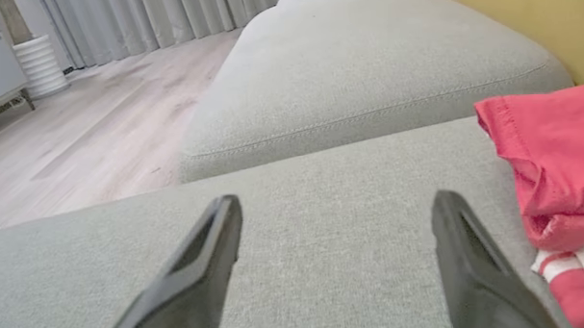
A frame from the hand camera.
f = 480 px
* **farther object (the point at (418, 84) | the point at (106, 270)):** the point at (418, 84)
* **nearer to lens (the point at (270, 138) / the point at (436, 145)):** the point at (436, 145)
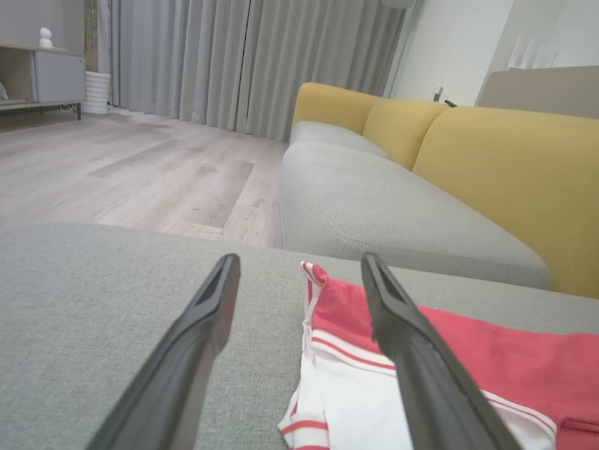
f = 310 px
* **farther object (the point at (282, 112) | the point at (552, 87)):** the point at (282, 112)
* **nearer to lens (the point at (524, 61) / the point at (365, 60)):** the point at (524, 61)
